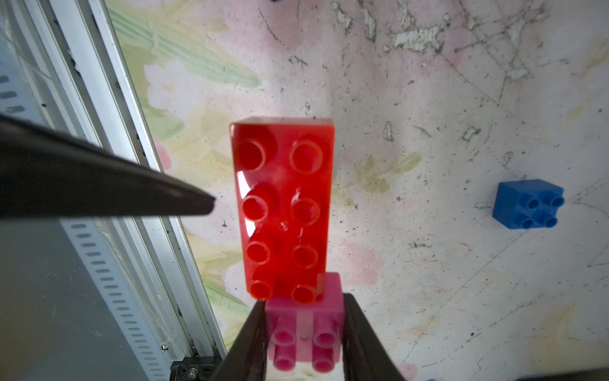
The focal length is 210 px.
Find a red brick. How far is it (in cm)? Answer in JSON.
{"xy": [283, 204], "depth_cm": 6.8}
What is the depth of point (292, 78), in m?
0.164
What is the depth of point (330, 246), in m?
0.215
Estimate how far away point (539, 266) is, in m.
0.206
